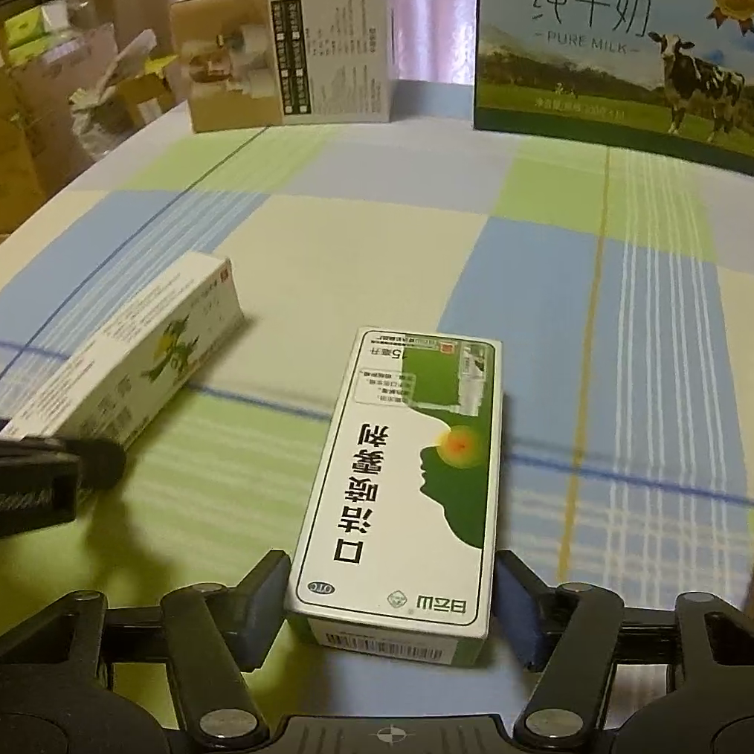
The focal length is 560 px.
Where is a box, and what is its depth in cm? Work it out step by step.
Position in the image: (393, 561)
Edges: (315, 481), (497, 506)
Apparent size = √((497 − 315)² + (506 − 481)²) = 184 px
Actual size ≈ 4.8 cm
Depth = focal length × actual size ÷ apparent size = 560 × 4.8 ÷ 184 = 14.6 cm
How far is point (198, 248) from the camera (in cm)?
31.1
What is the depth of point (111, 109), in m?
0.839
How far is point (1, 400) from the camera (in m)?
0.240
